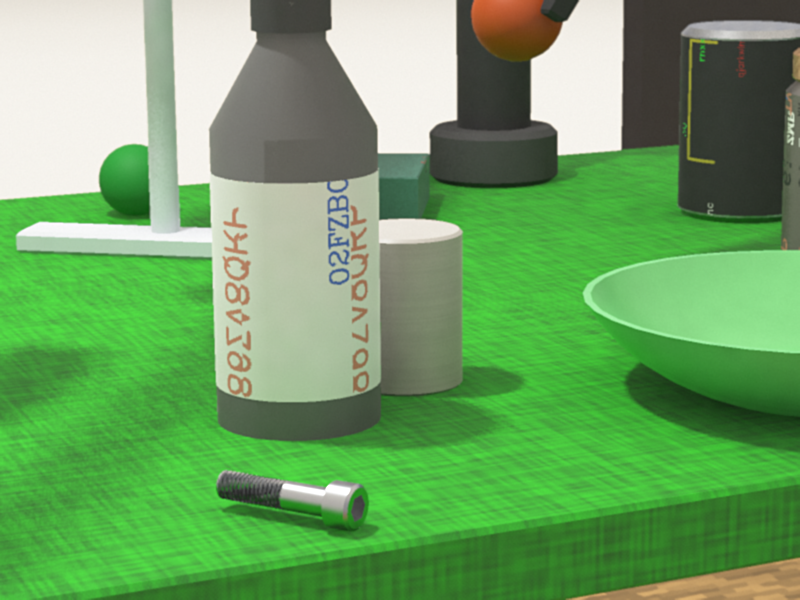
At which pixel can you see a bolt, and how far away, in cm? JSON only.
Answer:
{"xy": [299, 498], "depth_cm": 65.4}

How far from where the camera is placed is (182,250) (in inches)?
42.34

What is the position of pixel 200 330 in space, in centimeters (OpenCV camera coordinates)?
(-9.1, 1.4, 92.0)

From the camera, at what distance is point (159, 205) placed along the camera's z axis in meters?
1.080

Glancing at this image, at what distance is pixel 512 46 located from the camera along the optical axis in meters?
0.928

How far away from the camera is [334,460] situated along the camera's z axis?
2.379ft

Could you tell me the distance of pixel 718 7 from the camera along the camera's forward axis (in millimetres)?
2942

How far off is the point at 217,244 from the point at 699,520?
205 mm

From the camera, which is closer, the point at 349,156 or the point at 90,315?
the point at 349,156

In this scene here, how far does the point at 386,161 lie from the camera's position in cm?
121.5

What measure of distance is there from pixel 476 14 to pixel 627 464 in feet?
0.953

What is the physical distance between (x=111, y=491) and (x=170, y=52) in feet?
1.383

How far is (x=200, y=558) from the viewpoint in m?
0.627

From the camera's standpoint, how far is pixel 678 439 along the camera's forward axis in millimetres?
747

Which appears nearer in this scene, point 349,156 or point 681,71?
point 349,156

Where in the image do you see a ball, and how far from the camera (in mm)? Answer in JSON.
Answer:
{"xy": [126, 179], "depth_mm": 1179}

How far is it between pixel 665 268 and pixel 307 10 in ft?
0.742

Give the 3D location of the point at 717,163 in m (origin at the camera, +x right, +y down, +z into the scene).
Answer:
(0.181, -0.078, 1.156)
